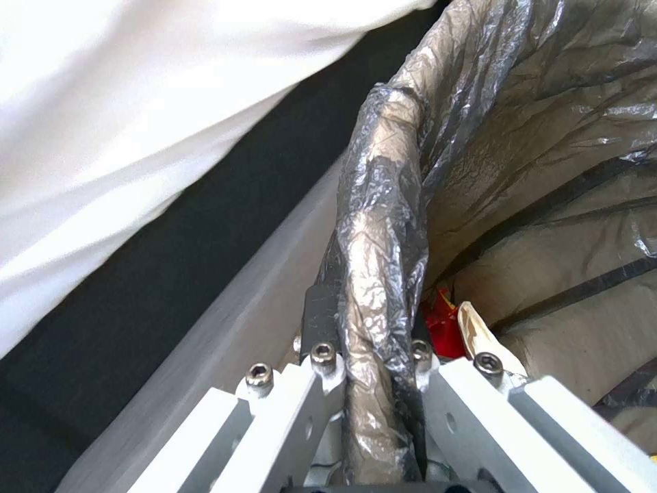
**Question:** camera to the surface at (595, 150) distance pls
Give it in centimeters. Digits only.
**Answer:** 21

**Question:** Find out if the surface at (122, 391) is farther than 70 cm from the camera
Reply YES or NO.
**Answer:** NO

**Question:** Is distance camera to the surface at (111, 300) smaller than 67 cm? Reply YES or NO.
**Answer:** YES

**Question:** Depth reading at the surface at (568, 204)? Give it in centimeters. Digits only.
**Answer:** 22

